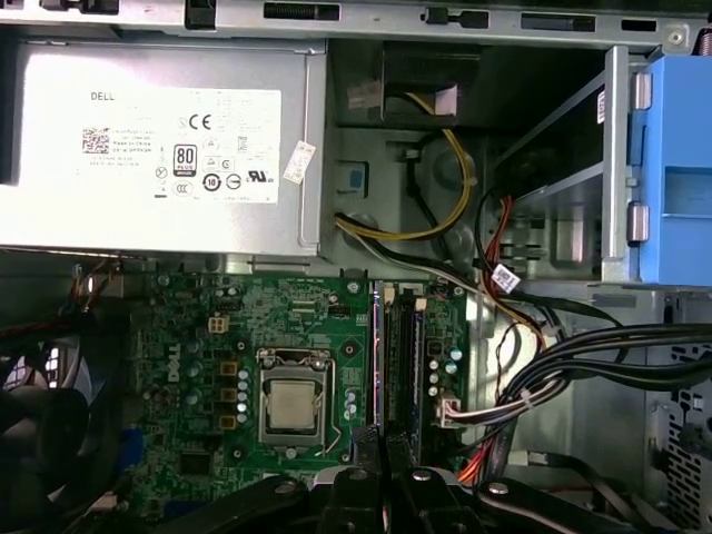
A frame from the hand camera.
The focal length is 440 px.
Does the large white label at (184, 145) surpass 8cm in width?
no
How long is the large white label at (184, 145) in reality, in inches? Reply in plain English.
Tip to tip, the large white label at (184, 145) measures about 3.0in.
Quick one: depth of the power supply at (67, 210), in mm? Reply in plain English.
In this image, the depth of the power supply at (67, 210) is roughly 165mm.
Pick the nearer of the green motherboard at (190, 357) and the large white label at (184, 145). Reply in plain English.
Of the green motherboard at (190, 357) and the large white label at (184, 145), nearest the camera position is the large white label.
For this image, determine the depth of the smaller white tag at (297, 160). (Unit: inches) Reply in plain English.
Seen from the camera, the smaller white tag at (297, 160) lies at a depth of 6.5in.
